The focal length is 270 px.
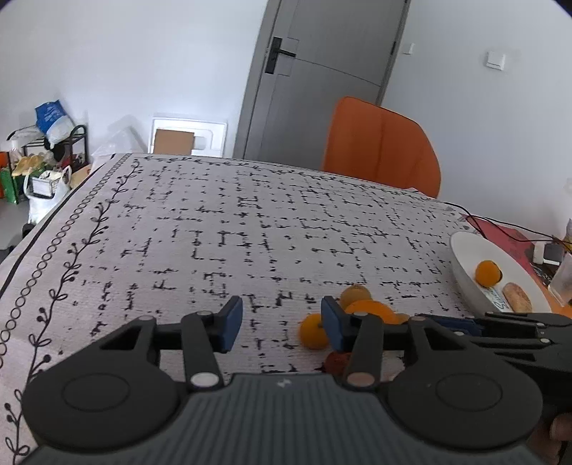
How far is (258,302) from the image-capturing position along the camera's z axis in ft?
0.63

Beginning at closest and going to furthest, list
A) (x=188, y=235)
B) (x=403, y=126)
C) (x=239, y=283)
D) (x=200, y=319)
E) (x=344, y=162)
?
1. (x=200, y=319)
2. (x=239, y=283)
3. (x=188, y=235)
4. (x=344, y=162)
5. (x=403, y=126)

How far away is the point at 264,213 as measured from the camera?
30.2cm

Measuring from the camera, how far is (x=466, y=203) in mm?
947

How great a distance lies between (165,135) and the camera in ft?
4.54

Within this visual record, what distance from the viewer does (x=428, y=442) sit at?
36 millimetres

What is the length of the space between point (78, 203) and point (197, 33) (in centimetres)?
143.8

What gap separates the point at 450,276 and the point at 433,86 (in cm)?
130.9

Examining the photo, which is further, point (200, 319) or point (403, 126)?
point (403, 126)

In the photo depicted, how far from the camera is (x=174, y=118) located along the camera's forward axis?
1367 millimetres

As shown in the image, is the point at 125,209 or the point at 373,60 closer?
the point at 125,209

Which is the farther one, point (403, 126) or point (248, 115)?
point (248, 115)

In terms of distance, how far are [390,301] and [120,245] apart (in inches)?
9.87

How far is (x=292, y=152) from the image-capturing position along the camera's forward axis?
1.66 m

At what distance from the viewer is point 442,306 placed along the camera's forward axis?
23.8cm

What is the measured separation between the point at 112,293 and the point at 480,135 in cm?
127.6

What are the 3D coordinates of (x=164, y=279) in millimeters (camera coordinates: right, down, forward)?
(-90, 30, 185)

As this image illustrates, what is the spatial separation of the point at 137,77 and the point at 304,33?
1.01 metres

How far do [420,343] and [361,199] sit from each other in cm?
35.3

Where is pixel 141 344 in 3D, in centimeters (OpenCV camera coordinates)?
(-4.5, 3.3, 7.1)

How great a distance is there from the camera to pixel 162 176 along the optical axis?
32.4 centimetres

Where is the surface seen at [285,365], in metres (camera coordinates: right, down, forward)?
(0.001, 0.081, 0.157)

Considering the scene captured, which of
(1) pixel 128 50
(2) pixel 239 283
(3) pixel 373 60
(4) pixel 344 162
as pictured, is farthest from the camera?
(3) pixel 373 60
